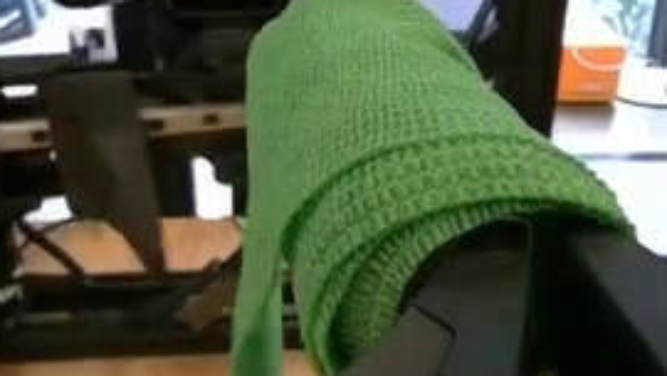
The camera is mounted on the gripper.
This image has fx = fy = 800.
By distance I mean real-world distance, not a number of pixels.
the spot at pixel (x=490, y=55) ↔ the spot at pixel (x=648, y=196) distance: 82.7 in.
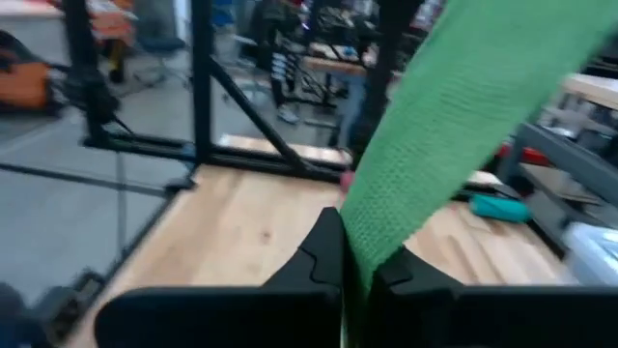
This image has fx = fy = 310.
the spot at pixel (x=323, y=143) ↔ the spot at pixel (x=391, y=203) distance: 113.4 in.
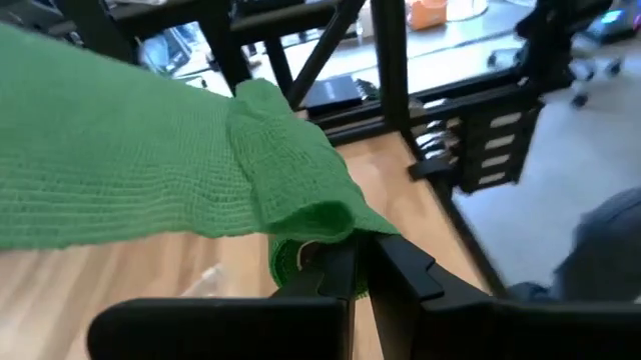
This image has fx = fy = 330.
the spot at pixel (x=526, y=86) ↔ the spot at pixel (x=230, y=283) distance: 20.3 in.
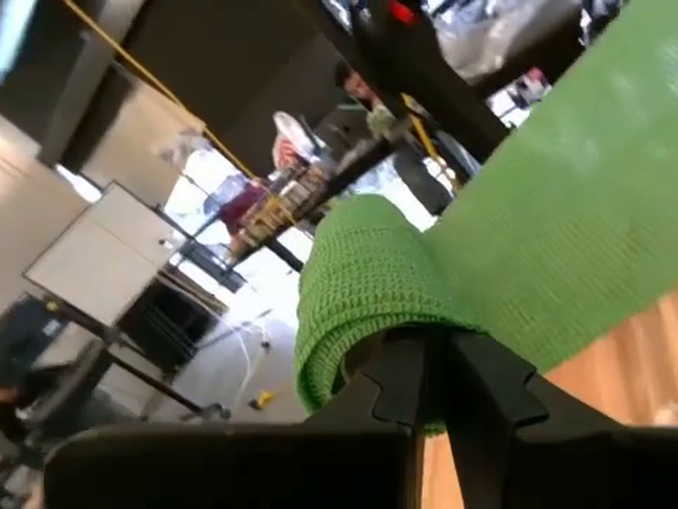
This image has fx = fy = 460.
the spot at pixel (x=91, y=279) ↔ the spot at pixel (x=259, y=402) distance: 86.2 in.
